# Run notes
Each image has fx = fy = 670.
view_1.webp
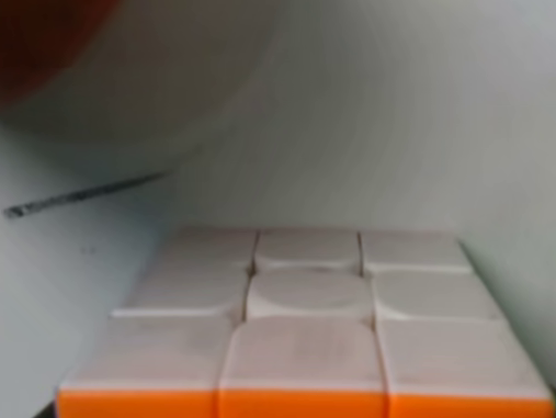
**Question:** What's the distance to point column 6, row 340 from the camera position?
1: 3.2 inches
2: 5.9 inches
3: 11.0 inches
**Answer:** 2: 5.9 inches

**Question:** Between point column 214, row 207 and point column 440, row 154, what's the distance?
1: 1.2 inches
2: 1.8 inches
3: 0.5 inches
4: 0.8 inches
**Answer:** 2: 1.8 inches

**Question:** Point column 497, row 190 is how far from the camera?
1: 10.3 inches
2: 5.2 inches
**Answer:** 2: 5.2 inches

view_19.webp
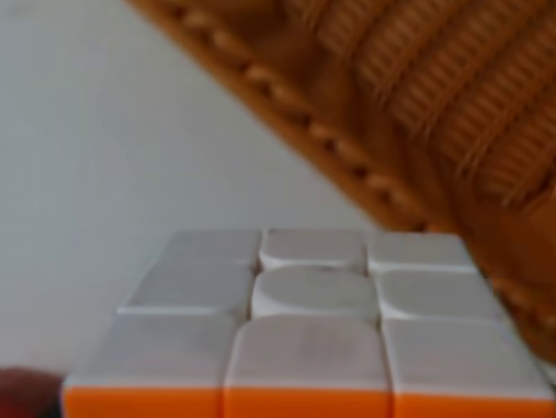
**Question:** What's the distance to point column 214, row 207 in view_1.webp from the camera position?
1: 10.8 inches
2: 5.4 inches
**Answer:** 2: 5.4 inches

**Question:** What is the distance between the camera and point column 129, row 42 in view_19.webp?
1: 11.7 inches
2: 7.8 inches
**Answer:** 1: 11.7 inches

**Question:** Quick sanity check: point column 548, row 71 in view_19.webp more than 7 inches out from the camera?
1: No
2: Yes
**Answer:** 2: Yes

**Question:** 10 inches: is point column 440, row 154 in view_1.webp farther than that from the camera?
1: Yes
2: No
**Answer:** 2: No

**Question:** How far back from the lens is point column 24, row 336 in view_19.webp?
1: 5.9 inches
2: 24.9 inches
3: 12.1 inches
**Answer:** 3: 12.1 inches

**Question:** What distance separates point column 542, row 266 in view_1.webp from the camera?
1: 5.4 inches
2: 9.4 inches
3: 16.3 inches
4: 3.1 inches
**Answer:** 1: 5.4 inches

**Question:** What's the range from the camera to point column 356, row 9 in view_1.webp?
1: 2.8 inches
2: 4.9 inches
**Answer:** 2: 4.9 inches

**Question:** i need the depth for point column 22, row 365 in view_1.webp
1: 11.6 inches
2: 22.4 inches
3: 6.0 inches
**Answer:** 3: 6.0 inches

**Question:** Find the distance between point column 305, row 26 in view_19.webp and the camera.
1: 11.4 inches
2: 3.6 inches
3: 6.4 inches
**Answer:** 1: 11.4 inches

